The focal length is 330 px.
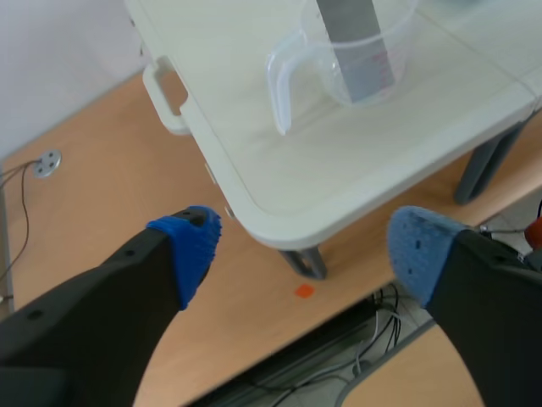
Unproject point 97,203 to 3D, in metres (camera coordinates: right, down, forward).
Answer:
(-0.350, -0.013, 0.658)

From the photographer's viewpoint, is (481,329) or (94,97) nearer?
(481,329)

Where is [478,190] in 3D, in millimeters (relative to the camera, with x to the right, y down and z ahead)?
(274, -26, 442)

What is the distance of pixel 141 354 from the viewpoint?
0.291 feet

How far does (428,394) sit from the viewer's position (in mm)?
396

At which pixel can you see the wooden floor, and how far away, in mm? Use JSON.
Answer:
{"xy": [94, 212], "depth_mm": 650}

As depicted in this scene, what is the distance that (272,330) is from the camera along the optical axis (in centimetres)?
48.0

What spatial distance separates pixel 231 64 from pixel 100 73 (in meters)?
0.53

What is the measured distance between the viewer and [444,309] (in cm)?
10.1

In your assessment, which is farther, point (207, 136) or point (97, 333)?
point (207, 136)

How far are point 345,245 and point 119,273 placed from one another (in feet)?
1.46

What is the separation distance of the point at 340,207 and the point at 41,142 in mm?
802

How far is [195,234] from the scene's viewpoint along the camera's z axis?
4.34 inches

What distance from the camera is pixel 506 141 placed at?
13.39 inches

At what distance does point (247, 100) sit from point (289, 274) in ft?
0.87

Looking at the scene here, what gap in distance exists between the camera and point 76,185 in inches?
27.27

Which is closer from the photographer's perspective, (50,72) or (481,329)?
(481,329)

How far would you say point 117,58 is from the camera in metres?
0.75
